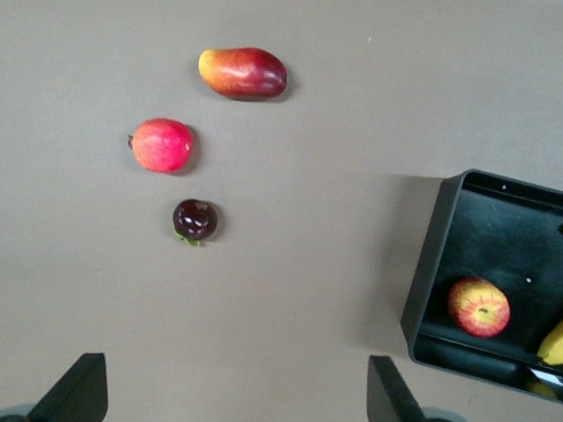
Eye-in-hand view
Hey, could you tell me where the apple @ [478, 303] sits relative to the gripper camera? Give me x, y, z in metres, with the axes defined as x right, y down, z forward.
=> (0.270, 0.117, 0.557)
